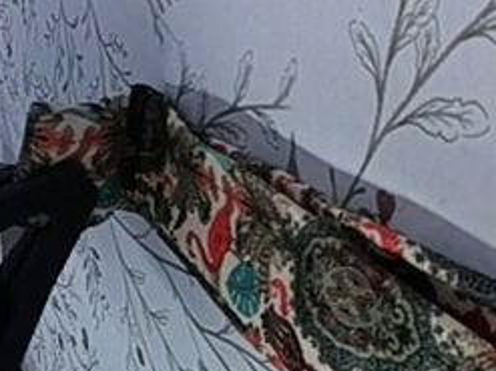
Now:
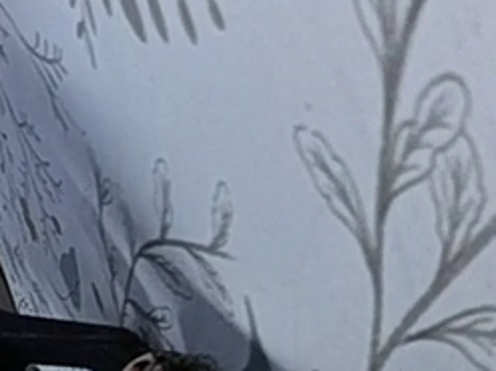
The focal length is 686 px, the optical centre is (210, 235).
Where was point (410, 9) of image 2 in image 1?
out of view
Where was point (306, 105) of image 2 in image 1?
[359, 9]
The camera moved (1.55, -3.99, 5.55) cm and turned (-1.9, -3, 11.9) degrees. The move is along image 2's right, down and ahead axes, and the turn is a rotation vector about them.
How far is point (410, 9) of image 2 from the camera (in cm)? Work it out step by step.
In image 1: out of view, so can't triangulate
Depth ≈ 4.8 cm
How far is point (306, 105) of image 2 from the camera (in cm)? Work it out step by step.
In image 1: (359, 9)
Lens distortion: too large to triangulate
Depth ≈ 6.5 cm
